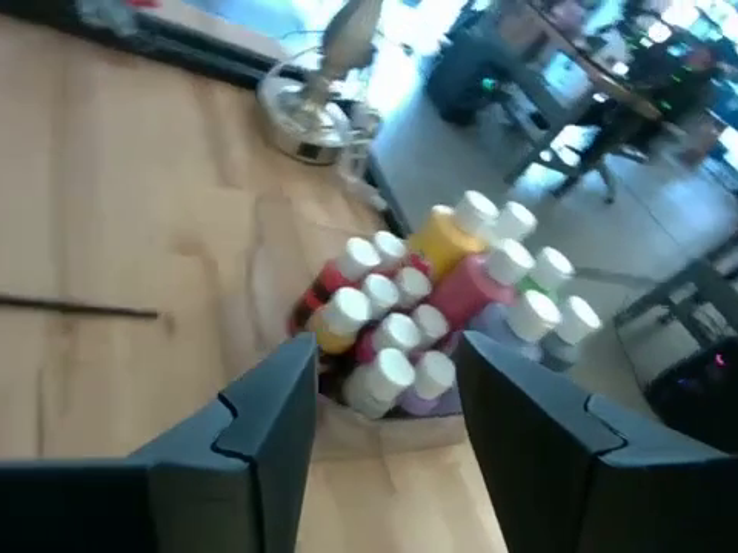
Question: Estimate the true distance between point (425, 208) and point (588, 260). Use m. Number only.
Answer: 1.33

Question: Judging from the image, how far is point (412, 71) from point (694, 390), in m? Number only.
Answer: 2.80

Question: From the camera's viewpoint, is point (412, 71) closer in than point (425, 208)?
Answer: nope

Question: Where along the depth axis is point (588, 260), counting from the camera, in m? Number only.
Answer: 3.20

Question: Can you measure point (535, 447) to point (631, 29), in m? Number only.
Answer: 3.98

Question: If I'm looking through this camera, how far away is point (674, 261), in m? Number only.
Answer: 4.14

